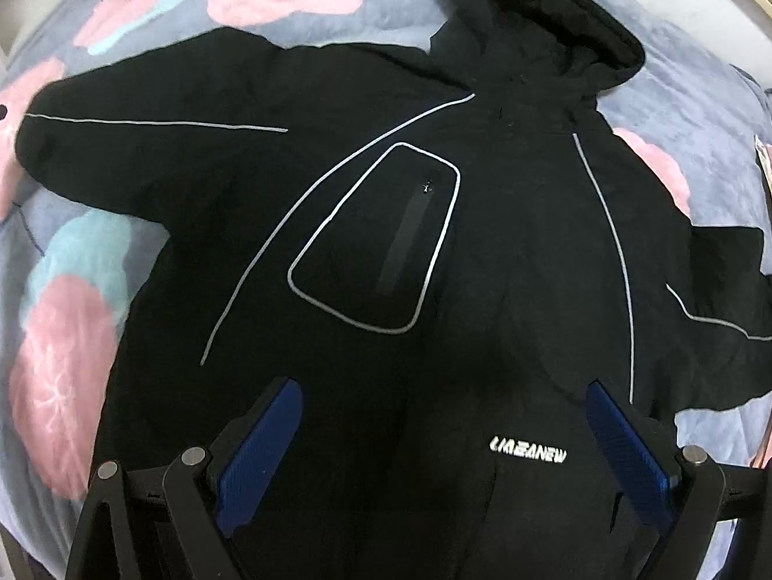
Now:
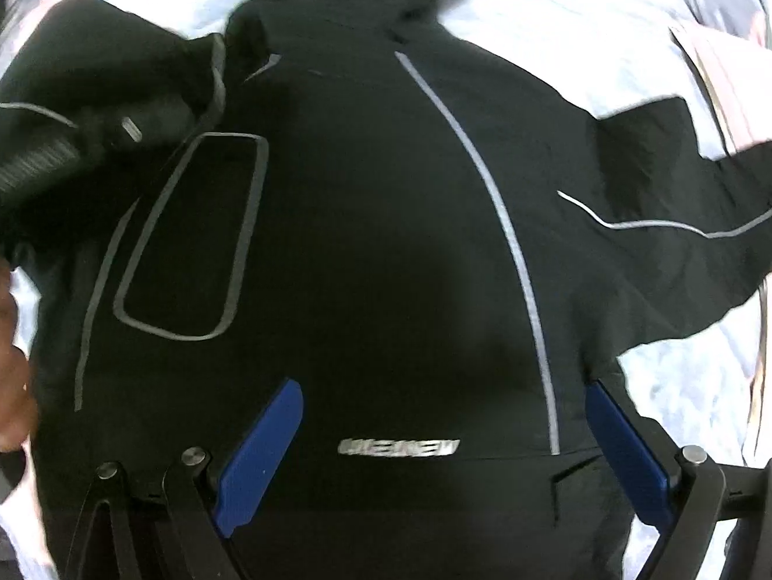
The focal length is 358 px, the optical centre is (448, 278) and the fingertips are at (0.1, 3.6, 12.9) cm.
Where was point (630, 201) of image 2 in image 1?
[706, 298]
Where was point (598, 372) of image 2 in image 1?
[662, 421]
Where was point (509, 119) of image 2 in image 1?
[639, 213]
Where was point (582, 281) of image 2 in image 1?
[666, 351]
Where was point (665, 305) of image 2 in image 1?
[714, 382]
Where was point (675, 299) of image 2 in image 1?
[721, 379]
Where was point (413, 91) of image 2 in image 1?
[579, 169]
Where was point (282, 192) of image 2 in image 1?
[471, 221]
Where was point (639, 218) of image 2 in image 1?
[711, 315]
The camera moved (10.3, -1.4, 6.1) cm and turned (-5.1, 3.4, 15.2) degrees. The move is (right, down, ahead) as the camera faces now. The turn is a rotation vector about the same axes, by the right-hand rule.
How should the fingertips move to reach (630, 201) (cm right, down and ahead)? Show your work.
In image 1: (706, 298)
Lens distortion: too large to triangulate
Depth by eye ≈ 26.4 cm
Right of the camera ≈ 15.0 cm
Down from the camera ≈ -6.3 cm
From the fingertips = (right, down, depth) - fingertips = (15.0, -6.3, 26.4) - (0.1, 3.6, 12.9) = (14.9, -9.9, 13.5) cm
Between the fingers? no
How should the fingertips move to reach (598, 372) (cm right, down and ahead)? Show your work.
In image 1: (662, 421)
Lens distortion: too large to triangulate
Depth by eye ≈ 24.2 cm
Right of the camera ≈ 11.1 cm
Down from the camera ≈ 7.0 cm
From the fingertips = (right, down, depth) - fingertips = (11.1, 7.0, 24.2) - (0.1, 3.6, 12.9) = (11.0, 3.4, 11.3) cm
Between the fingers? no
